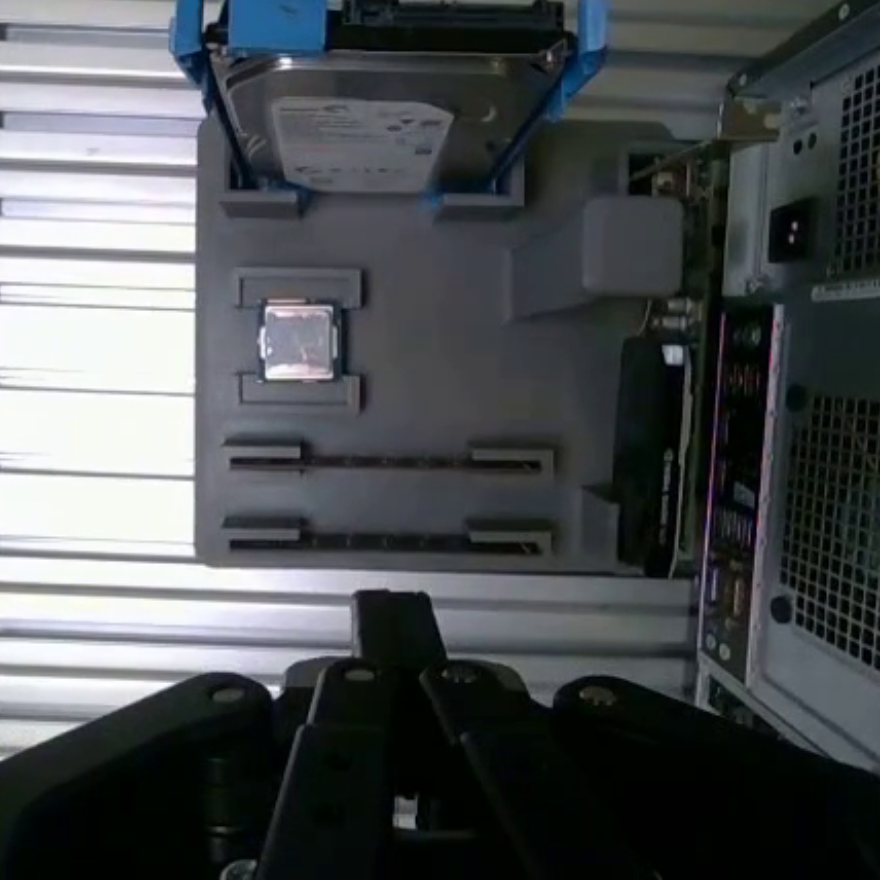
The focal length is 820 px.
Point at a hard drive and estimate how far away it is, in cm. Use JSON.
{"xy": [383, 120], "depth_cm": 26.3}
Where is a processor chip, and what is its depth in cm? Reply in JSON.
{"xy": [299, 340], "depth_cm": 35.6}
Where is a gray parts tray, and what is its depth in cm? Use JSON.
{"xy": [459, 344], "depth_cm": 36.8}
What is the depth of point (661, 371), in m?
0.301
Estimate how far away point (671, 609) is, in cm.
38.3
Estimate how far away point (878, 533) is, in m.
0.259
